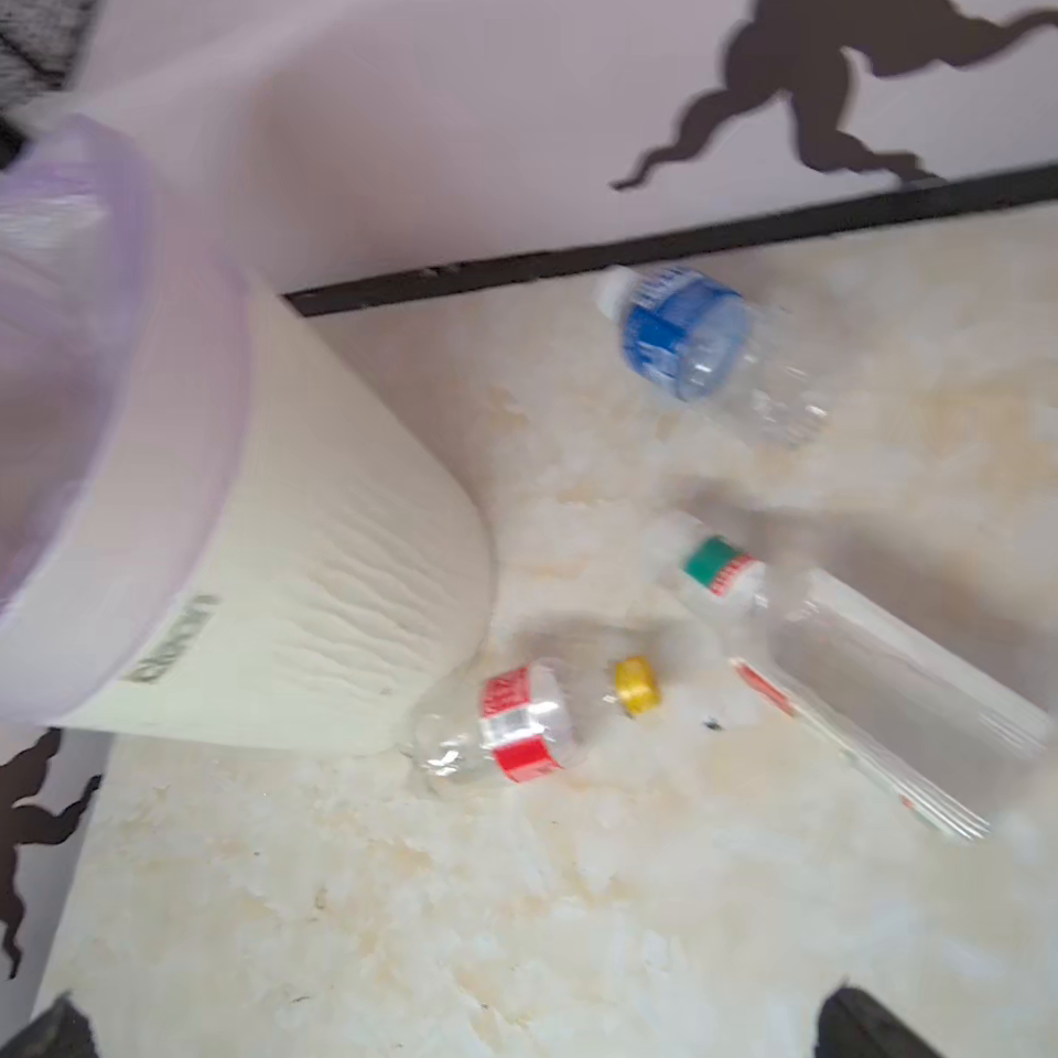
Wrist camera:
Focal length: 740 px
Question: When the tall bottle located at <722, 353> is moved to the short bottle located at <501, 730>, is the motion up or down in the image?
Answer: down

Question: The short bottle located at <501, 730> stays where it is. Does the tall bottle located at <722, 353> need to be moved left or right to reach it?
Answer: left

